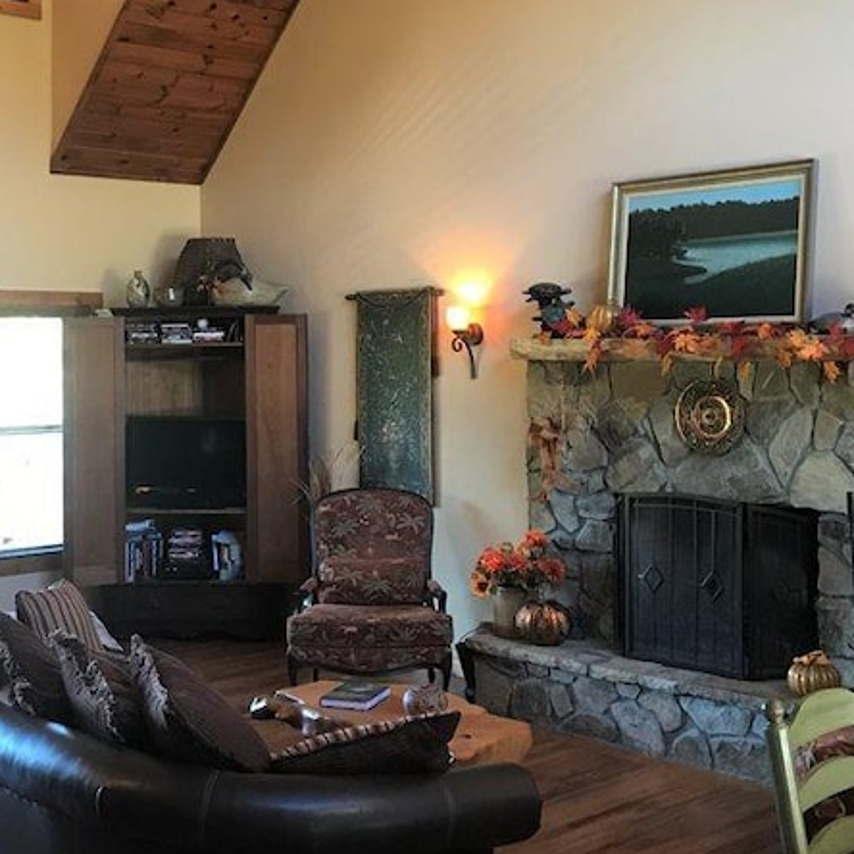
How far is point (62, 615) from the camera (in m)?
4.504
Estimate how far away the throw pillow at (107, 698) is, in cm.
329.5
